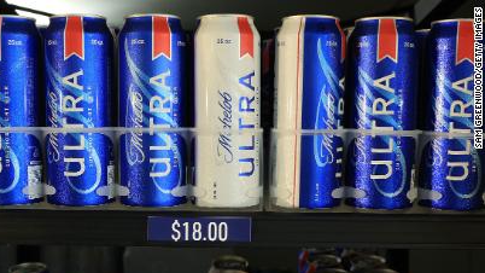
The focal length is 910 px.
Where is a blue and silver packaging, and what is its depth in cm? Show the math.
Position in the image: (152, 109)
Opposite edges: (152, 15), (152, 205)
Size in the image = 205 − 15 = 190 px
Physical size ≈ 19.1 cm
Distance = focal length × physical size / size in the image = 910 × 19.1 / 190 = 91.5 cm
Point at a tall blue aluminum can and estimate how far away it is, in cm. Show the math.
Position in the image: (308, 110)
Opposite edges: (305, 207), (310, 16)
Size in the image = √((310 − 305)² + (207 − 16)²) = 191 px
Physical size ≈ 19.1 cm
Distance = focal length × physical size / size in the image = 910 × 19.1 / 191 = 91.0 cm
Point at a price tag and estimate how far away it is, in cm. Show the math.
Position in the image: (199, 230)
Opposite edges: (147, 228), (251, 230)
Size in the image = √((251 − 147)² + (230 − 228)²) = 104 px
Physical size ≈ 10.2 cm
Distance = focal length × physical size / size in the image = 910 × 10.2 / 104 = 89.2 cm
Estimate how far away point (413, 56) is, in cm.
91.0
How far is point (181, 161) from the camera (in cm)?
92.2
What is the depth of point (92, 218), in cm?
90.5
